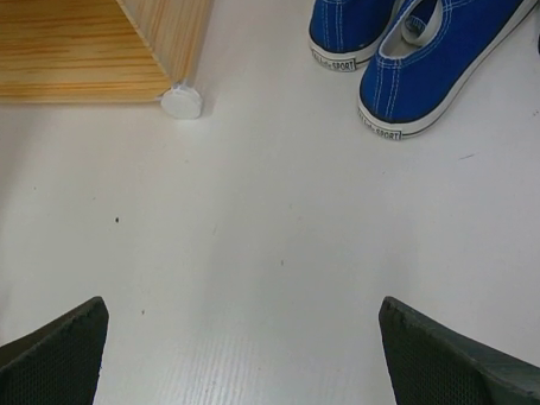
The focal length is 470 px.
Query: Sorting the image centre and the white round corner connector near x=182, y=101 by x descending, which comes first, the centre or the object?
Result: the centre
Query: In a list sorted by increasing x-coordinate, would an object exactly at the image centre come after or before the white round corner connector?
Result: after
Query: Discarding the one that sits higher in the picture, which of the blue sneaker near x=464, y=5 or the white round corner connector is kept?
Result: the white round corner connector
